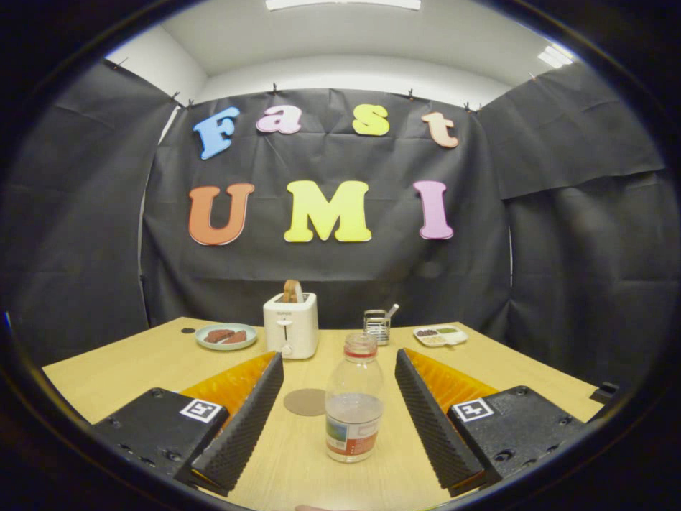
the spot at (x=326, y=254) z-depth - 90.8 cm
range to the spot at (x=236, y=177) - 94.1 cm
the spot at (x=179, y=241) distance to camera - 88.7 cm
camera-to-spot at (x=342, y=134) distance - 99.6 cm
estimated 3D distance, the spot at (x=367, y=290) to the spot at (x=236, y=177) - 80.3 cm
